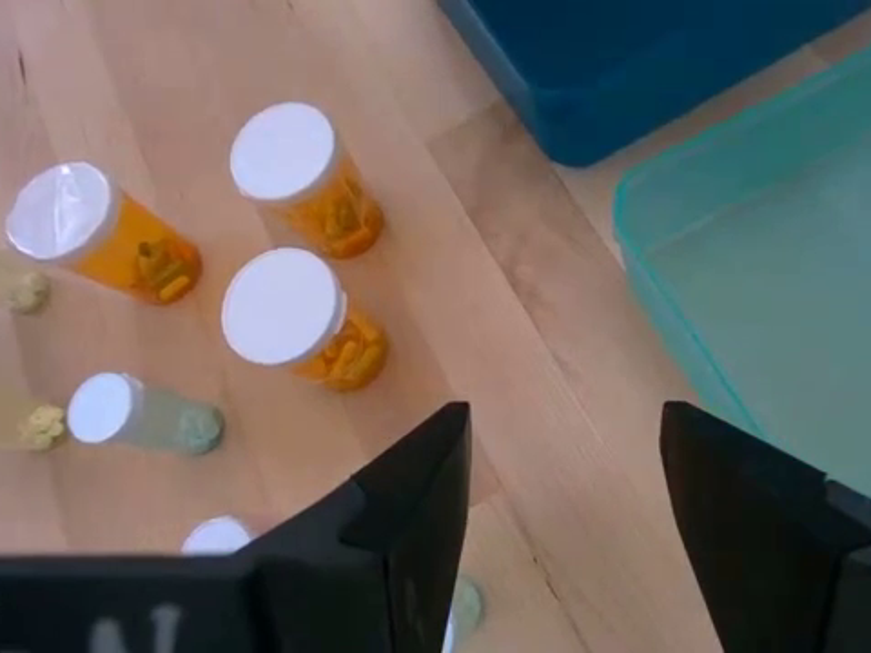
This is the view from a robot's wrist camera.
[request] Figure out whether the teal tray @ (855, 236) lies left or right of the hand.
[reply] right
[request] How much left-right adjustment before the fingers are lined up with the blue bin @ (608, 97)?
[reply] right 28 mm
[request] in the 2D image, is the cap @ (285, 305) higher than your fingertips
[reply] yes
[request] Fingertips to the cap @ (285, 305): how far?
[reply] 131 mm
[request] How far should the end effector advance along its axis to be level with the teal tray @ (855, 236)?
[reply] 151 mm
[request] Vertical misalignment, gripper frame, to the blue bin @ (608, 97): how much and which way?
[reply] up 60 mm
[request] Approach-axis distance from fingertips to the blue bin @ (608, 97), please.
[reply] 152 mm
